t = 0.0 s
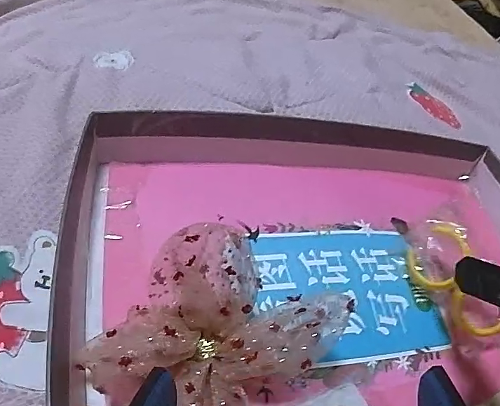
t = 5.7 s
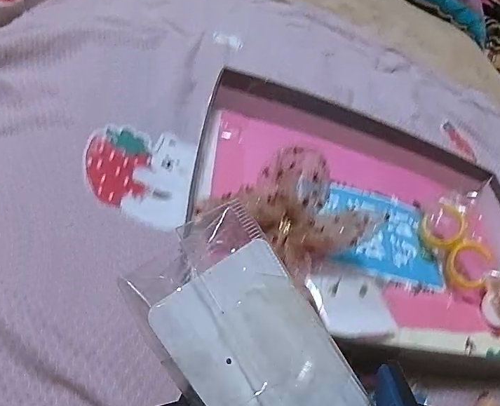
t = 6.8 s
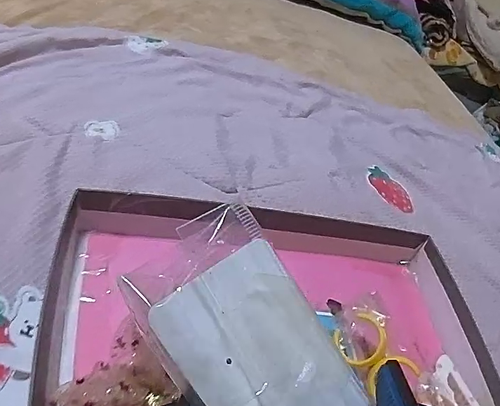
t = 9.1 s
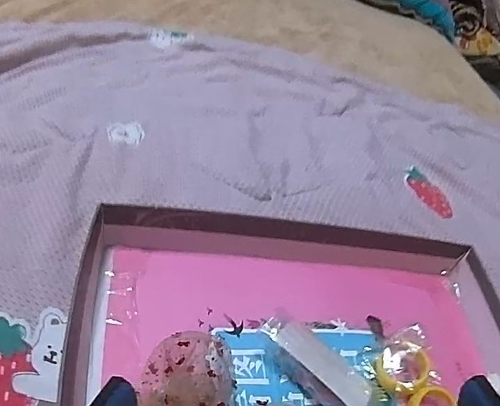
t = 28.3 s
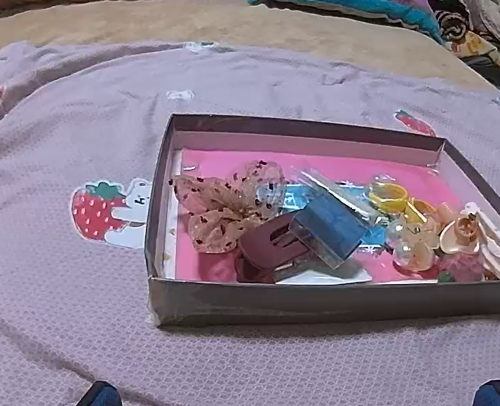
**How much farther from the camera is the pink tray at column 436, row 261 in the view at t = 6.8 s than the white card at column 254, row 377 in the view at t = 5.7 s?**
10.2 in

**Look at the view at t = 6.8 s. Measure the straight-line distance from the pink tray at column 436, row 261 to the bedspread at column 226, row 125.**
10.0 in

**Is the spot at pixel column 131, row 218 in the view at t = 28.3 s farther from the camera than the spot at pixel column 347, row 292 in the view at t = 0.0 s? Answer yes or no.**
Yes

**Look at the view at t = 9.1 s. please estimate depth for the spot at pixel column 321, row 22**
31.1 in

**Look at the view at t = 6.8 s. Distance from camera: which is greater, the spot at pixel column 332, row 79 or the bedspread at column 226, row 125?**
The spot at pixel column 332, row 79

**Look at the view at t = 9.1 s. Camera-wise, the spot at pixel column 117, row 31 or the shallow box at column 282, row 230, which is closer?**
The shallow box at column 282, row 230

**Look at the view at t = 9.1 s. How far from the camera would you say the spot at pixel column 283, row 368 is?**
9.8 in

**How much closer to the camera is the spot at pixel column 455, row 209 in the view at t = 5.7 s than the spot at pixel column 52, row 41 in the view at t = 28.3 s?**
18.1 in

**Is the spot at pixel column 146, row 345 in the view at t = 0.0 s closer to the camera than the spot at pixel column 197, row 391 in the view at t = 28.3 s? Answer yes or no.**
Yes

